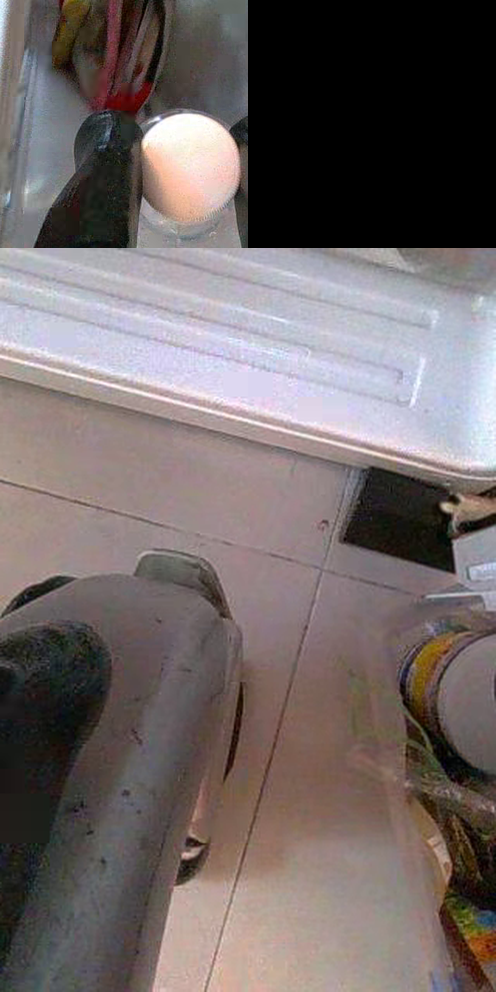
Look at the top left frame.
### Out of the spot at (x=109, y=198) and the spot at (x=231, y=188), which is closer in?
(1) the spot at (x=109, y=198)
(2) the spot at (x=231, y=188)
1

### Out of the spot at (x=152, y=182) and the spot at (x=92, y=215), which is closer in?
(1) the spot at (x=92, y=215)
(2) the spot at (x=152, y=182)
1

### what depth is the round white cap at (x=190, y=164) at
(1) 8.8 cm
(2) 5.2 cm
1

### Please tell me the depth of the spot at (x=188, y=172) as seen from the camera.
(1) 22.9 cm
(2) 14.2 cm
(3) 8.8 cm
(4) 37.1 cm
3

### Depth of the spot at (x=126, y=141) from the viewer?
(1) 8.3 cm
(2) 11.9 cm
1

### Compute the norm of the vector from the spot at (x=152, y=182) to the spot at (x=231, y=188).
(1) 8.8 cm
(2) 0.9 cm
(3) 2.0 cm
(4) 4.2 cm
3

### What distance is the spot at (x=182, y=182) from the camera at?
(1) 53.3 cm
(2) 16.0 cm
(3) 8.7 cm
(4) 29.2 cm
3

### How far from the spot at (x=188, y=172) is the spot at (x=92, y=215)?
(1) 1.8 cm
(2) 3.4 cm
2

